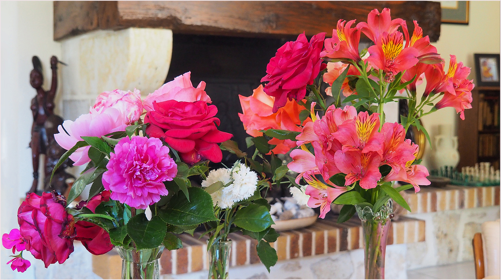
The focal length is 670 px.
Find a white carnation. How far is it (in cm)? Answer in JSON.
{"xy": [217, 177], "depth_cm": 110.1}
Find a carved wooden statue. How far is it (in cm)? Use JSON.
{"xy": [45, 126], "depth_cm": 214.9}
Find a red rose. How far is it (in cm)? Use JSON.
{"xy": [187, 129], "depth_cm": 102.0}
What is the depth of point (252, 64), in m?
2.343
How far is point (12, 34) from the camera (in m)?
2.183
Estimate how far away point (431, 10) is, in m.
2.154
